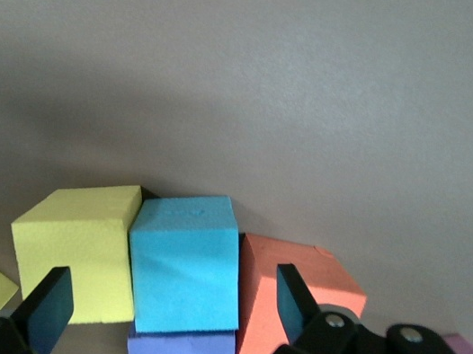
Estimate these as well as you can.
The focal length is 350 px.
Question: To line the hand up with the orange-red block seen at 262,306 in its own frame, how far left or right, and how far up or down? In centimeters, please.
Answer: Right by 4.7 centimeters; down by 3.5 centimeters

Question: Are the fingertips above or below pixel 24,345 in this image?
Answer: Above

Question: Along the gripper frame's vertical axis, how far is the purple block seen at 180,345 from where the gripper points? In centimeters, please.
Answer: Down by 5.9 centimeters

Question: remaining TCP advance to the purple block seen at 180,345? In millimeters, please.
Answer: About 28 millimeters

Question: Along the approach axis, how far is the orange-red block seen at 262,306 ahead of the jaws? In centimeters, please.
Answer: About 2.6 centimeters

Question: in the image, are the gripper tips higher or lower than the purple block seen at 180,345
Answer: Higher

